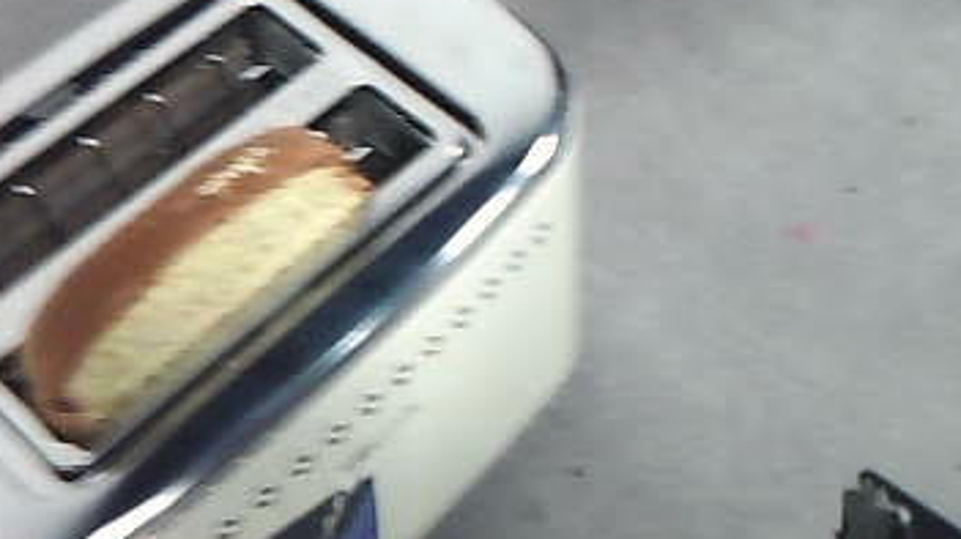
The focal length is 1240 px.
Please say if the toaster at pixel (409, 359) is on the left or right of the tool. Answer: left
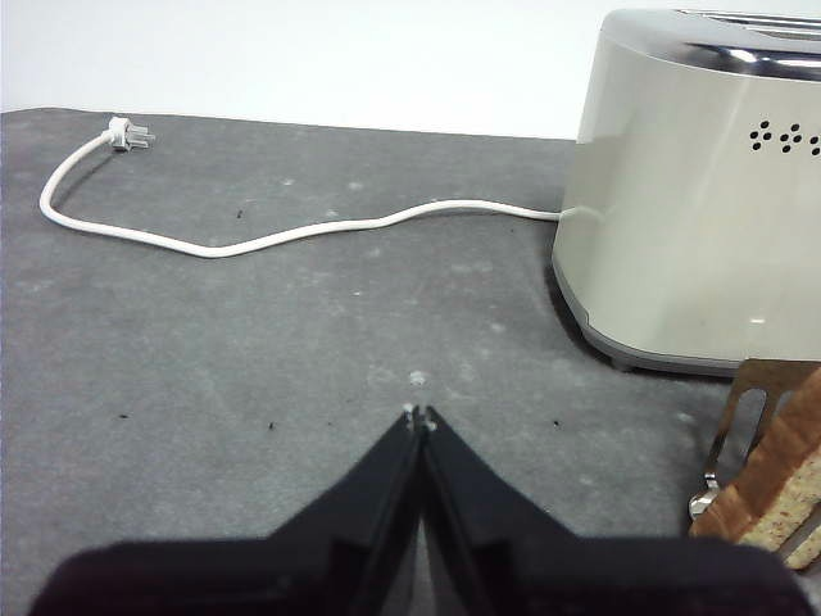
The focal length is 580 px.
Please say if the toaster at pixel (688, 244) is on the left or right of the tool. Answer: right
